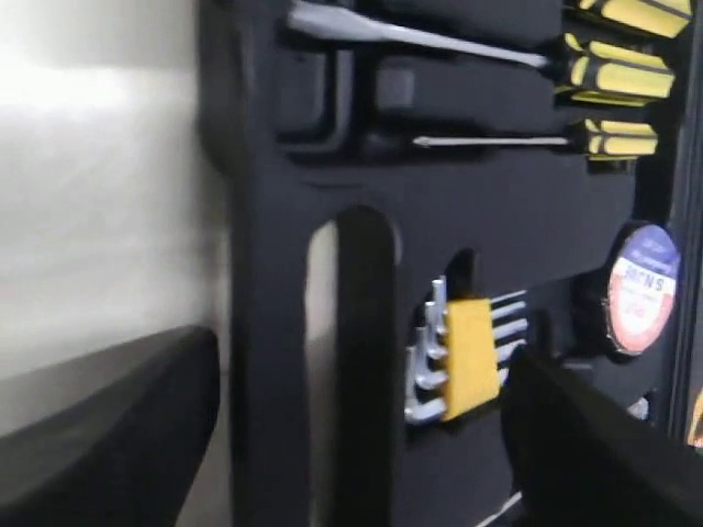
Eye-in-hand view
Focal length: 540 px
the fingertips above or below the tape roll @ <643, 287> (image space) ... Below
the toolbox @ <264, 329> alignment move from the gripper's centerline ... Left by 0.019 m / up by 0.020 m
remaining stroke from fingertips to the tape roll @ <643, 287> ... 0.089 m
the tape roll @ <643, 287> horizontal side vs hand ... Right
